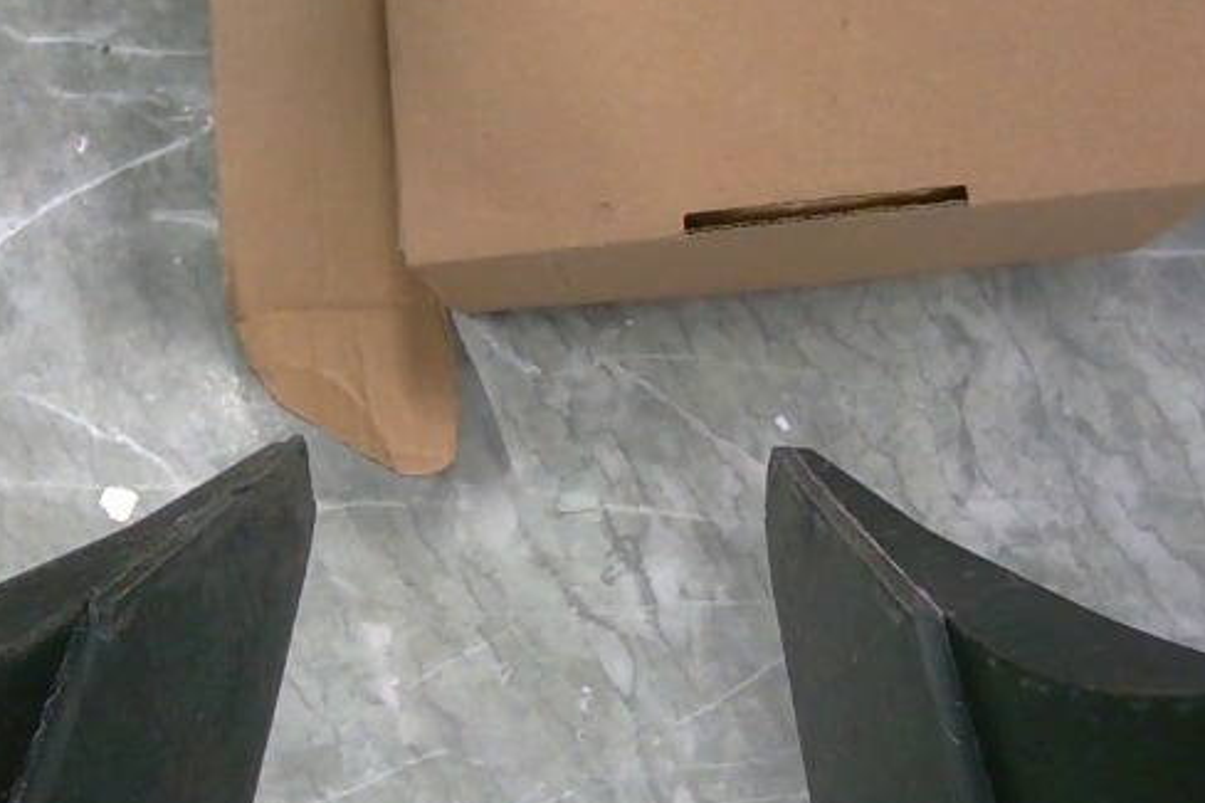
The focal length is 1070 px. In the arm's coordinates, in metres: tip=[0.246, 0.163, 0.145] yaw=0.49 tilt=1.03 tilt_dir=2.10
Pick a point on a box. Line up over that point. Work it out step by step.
Box: at (803, 25)
Spot straight below the gripper: (600, 491)
Error right in the picture ≈ 0.049 m
Error up in the picture ≈ 0.098 m
Picture right, in the arm's axes = (cos(yaw), sin(yaw)) = (cos(0.49), sin(0.49)) = (0.882, 0.471)
Picture up, in the arm's axes = (-sin(yaw), cos(yaw)) = (-0.471, 0.882)
Move = error right * picture right + error up * picture up = 0.049 * (0.882, 0.471) + 0.098 * (-0.471, 0.882) = (-0.003, 0.110) m
Goal = tip + move = (0.246, 0.163) + (-0.003, 0.110) = (0.243, 0.273) m
Length of the move = sqrt((-0.003)^2 + 0.110^2) = 0.110 m
Lined up before the move (within 0.02 m)? 0.110 >= 0.02, so no
